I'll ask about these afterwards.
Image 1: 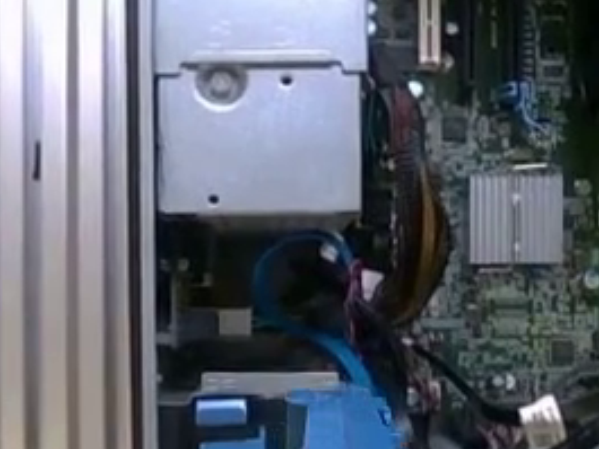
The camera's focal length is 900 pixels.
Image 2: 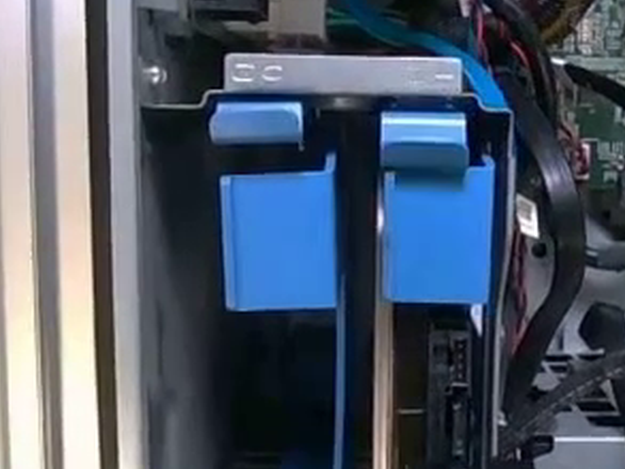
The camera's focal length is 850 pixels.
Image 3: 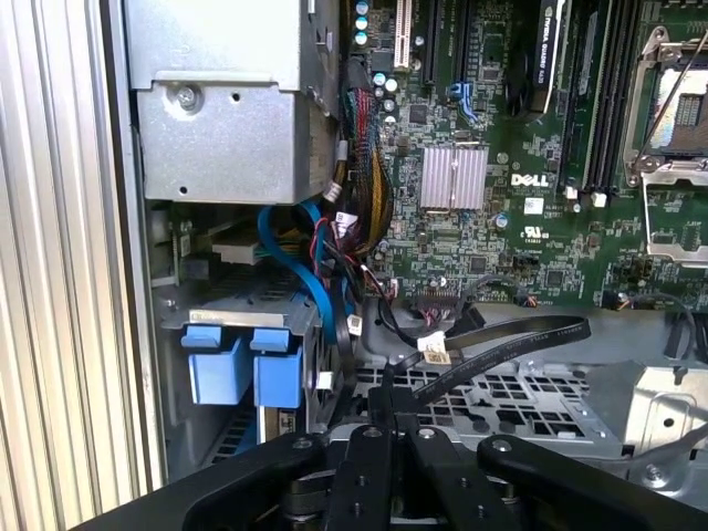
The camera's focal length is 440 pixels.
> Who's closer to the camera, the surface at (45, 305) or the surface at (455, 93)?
the surface at (455, 93)
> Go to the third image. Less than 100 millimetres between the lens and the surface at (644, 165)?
no
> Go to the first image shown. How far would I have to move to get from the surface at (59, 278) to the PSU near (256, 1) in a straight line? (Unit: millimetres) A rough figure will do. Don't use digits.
two hundred ten millimetres
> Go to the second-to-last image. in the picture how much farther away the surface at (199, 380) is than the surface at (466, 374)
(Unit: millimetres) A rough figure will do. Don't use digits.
forty-nine millimetres
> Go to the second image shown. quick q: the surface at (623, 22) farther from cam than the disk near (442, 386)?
yes
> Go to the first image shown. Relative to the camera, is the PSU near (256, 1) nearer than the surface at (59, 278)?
yes
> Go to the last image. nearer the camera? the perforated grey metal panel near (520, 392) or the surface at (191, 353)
the surface at (191, 353)
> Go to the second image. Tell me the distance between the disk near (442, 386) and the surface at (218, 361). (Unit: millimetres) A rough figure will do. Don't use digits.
eighty-eight millimetres
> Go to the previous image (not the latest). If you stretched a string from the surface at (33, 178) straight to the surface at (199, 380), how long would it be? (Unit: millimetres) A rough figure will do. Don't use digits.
one hundred forty-one millimetres
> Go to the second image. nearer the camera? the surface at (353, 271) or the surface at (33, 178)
the surface at (353, 271)
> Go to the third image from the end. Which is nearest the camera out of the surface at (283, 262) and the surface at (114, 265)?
the surface at (283, 262)
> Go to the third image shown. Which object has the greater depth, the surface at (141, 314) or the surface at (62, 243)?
the surface at (62, 243)
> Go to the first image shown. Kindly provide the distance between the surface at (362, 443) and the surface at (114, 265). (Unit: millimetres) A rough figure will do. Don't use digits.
two hundred eighty-four millimetres
